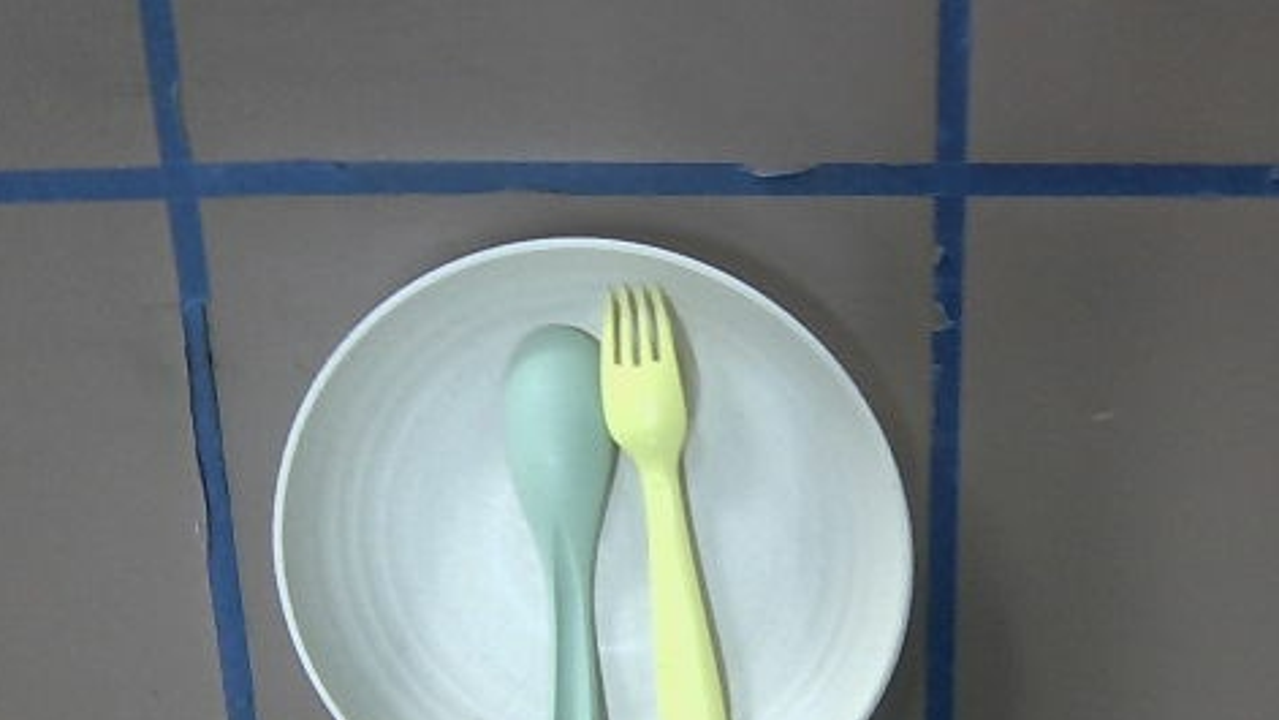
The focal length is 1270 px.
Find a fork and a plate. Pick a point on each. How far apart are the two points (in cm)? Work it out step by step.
Fork: at (642, 368), depth ≈ 38.2 cm
Plate: at (414, 590), depth ≈ 41.3 cm
Offset across the image ≈ 10.4 cm
Depth offset = 41.3 - 38.2 = 3.1 cm
Total distance = √(offset across the image² + depth offset²) = √(10.4² + 3.1²) = 10.9 cm
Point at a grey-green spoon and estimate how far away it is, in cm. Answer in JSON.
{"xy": [558, 436], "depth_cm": 38.8}
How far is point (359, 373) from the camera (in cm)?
38.1
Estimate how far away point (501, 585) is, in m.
0.42
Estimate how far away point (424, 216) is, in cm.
39.1
